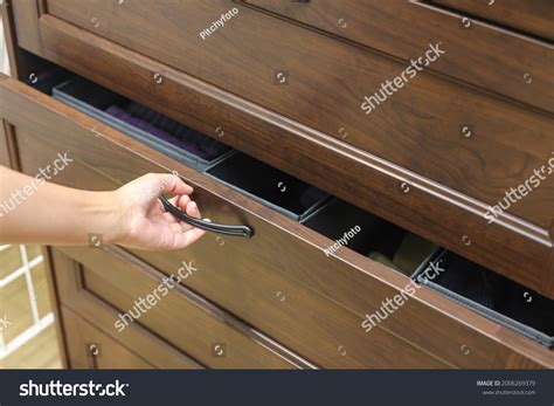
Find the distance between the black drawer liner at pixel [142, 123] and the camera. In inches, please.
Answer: 67.1
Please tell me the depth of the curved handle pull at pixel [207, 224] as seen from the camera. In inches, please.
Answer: 55.5
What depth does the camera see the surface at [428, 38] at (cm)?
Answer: 128.4
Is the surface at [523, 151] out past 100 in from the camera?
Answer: no
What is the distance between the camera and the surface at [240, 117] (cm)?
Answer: 149.1
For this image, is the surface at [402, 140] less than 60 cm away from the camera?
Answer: no
